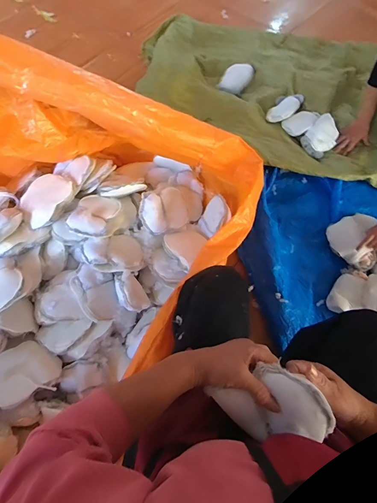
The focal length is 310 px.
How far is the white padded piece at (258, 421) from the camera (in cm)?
39.9
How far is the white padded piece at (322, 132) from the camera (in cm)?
125.4
